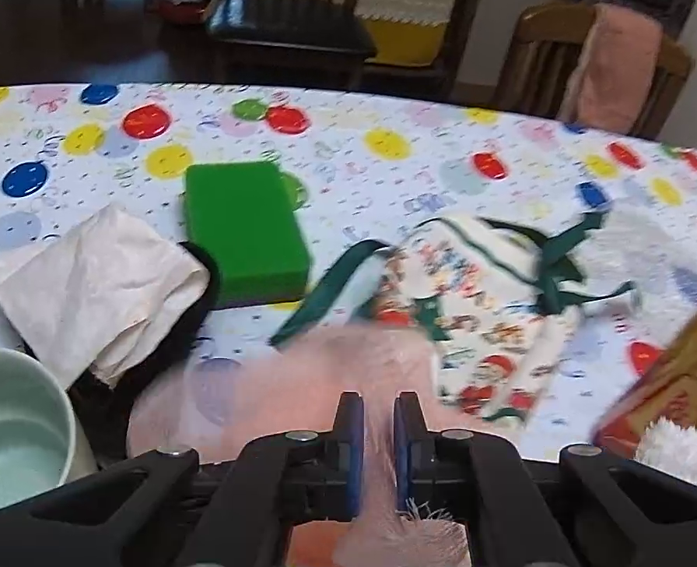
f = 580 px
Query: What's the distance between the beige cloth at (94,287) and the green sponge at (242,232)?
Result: Roughly 4.2 in.
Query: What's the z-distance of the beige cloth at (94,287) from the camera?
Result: 10.6 in or so.
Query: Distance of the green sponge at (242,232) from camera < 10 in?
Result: No.
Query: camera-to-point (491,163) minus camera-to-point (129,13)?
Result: Looks like -70.2 in.
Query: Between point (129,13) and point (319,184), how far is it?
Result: Around 93.5 in, point to point.
